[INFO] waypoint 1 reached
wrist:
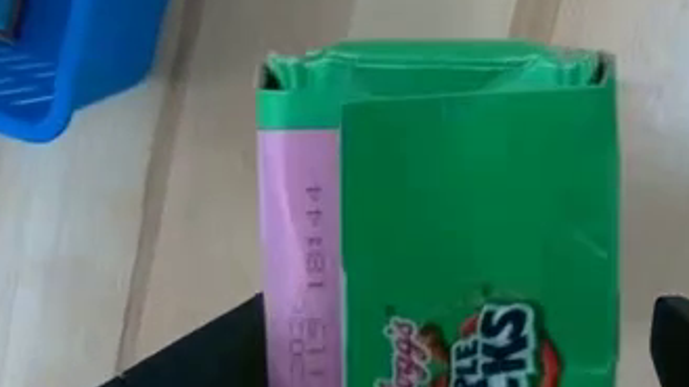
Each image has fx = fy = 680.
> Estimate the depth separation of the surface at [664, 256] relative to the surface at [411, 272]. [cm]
Approximately 11.0 cm
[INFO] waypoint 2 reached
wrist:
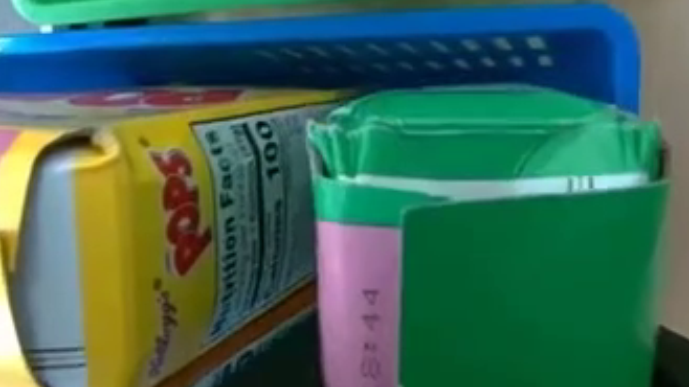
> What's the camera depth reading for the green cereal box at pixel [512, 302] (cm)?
Approximately 6.4 cm
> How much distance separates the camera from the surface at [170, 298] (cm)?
Approximately 9.1 cm
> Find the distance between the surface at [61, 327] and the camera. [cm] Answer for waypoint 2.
Approximately 8.3 cm
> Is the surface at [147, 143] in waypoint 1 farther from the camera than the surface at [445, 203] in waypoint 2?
Yes
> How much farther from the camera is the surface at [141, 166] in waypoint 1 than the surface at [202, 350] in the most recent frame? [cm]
11.5 cm
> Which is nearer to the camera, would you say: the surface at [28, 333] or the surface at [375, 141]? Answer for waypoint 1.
The surface at [375, 141]
